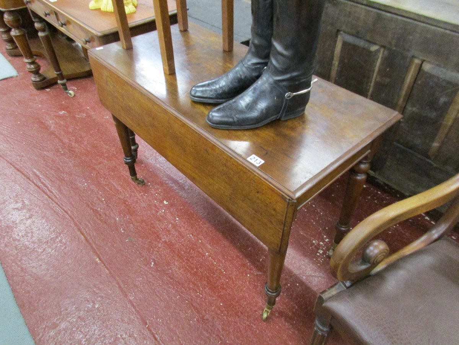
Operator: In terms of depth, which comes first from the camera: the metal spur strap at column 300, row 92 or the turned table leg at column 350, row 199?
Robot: the metal spur strap
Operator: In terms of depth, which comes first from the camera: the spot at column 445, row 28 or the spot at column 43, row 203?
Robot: the spot at column 445, row 28
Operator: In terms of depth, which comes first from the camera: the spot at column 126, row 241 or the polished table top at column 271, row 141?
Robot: the polished table top at column 271, row 141
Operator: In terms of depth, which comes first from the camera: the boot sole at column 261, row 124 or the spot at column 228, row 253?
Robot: the boot sole at column 261, row 124
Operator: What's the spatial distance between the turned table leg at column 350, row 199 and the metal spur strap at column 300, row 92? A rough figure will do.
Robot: 0.4 m
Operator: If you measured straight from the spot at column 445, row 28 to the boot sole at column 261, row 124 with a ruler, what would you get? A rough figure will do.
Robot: 0.7 m
